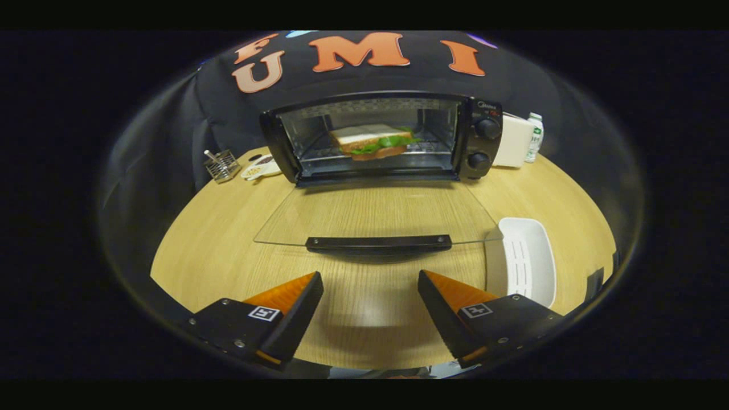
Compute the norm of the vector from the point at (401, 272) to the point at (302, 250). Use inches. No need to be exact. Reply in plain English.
Straight-line distance, the point at (401, 272) to the point at (302, 250): 5 inches.
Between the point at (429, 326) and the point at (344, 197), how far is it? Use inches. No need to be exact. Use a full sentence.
distance from the point at (344, 197) to the point at (429, 326) is roughly 10 inches
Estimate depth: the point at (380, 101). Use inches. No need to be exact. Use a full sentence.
The point at (380, 101) sits 8 inches from the camera.
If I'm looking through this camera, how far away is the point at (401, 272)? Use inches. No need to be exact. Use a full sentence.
The point at (401, 272) lies at roughly 8 inches from the camera.
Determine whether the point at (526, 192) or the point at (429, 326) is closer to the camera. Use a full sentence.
Between the point at (526, 192) and the point at (429, 326), the one that comes first in depth is the point at (429, 326).
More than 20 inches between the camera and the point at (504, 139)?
no
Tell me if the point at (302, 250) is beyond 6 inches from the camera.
yes
